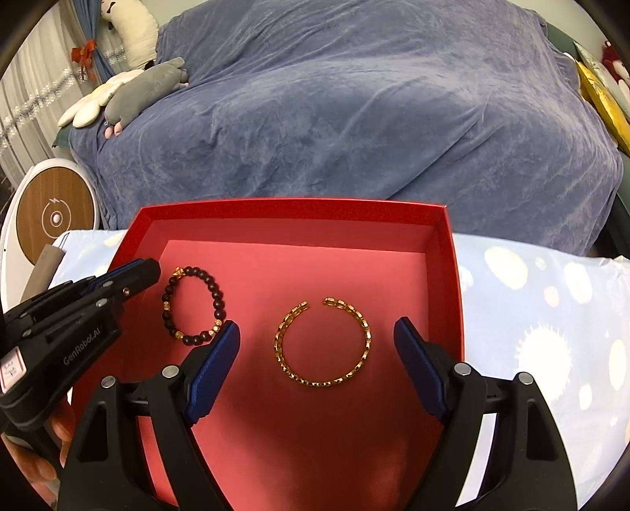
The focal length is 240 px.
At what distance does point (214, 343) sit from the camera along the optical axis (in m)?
0.091

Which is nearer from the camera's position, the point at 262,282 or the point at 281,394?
the point at 281,394

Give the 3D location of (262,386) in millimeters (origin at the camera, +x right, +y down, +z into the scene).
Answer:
(-33, 82, 134)

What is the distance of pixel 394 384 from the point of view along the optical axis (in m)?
0.124

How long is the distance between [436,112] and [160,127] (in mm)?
779

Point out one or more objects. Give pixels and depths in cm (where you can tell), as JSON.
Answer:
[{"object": "beaded bracelet", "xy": [193, 304]}, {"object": "red box", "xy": [291, 208], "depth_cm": 16.2}, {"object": "gold bangle", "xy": [323, 342]}]

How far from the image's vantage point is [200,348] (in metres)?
0.087

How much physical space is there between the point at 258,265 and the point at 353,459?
0.503 ft

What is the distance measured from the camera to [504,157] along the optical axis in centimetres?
42.1

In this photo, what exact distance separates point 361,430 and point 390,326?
2.70 inches

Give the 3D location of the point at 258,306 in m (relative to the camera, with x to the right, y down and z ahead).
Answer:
(-0.040, 0.036, 0.166)

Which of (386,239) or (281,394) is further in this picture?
(386,239)

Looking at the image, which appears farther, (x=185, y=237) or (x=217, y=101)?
(x=217, y=101)

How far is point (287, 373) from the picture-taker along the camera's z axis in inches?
5.32

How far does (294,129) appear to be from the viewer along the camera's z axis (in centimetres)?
51.9

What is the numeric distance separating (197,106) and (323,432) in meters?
0.782

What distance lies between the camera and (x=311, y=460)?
0.104 meters

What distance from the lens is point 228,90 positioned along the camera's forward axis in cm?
58.1
